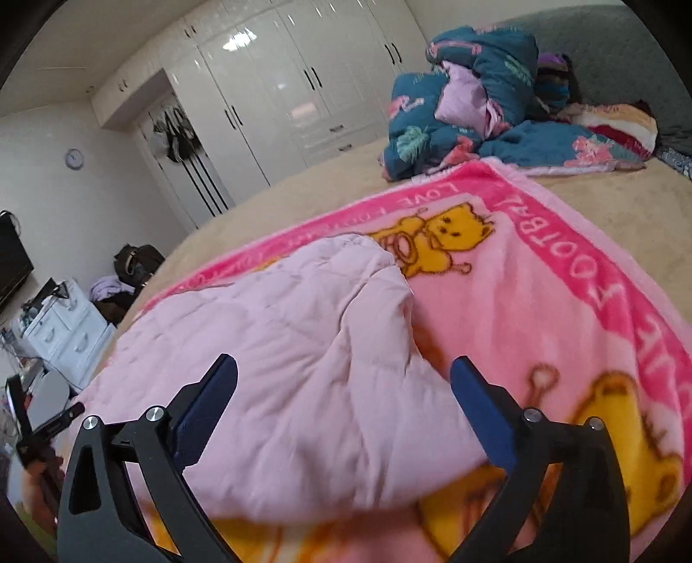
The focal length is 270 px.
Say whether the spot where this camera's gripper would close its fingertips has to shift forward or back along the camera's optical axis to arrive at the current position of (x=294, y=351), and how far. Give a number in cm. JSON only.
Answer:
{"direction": "forward", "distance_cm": 5.4}

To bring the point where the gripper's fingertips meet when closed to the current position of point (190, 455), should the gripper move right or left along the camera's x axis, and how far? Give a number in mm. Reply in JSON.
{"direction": "left", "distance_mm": 50}

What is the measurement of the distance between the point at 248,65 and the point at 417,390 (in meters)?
2.692

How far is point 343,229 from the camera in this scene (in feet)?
1.678

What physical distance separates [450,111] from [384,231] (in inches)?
18.69

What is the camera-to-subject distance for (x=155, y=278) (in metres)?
1.008

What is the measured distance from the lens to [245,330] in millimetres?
215

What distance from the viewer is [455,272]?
30.2 centimetres

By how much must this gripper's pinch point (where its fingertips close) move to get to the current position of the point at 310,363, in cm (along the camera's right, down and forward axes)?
(-2.4, 1.6, 4.2)

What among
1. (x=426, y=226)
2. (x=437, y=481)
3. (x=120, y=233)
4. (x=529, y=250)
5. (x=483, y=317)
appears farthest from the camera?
(x=120, y=233)

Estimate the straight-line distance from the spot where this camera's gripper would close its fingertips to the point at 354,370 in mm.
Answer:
30

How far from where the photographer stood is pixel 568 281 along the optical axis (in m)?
0.209

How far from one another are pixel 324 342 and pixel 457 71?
911 millimetres

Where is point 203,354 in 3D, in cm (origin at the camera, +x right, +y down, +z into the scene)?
(-12.3, 6.1, 20.5)

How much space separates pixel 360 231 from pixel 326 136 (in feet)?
6.961

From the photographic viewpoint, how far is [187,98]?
1.711 metres

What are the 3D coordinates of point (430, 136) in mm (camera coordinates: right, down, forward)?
(224, -386, 589)

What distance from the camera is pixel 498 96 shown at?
0.516 meters

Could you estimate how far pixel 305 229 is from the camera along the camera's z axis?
0.595m

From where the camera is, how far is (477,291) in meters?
0.259

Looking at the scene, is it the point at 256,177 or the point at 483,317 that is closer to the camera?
the point at 483,317

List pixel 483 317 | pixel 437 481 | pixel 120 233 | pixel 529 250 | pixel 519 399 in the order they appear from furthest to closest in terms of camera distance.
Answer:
pixel 120 233, pixel 529 250, pixel 483 317, pixel 519 399, pixel 437 481

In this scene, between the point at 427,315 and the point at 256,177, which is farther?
the point at 256,177

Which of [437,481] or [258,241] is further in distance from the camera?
[258,241]

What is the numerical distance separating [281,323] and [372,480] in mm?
139

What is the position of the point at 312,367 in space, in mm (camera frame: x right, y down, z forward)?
(-21, 54, 167)

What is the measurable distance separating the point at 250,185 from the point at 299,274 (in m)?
2.426
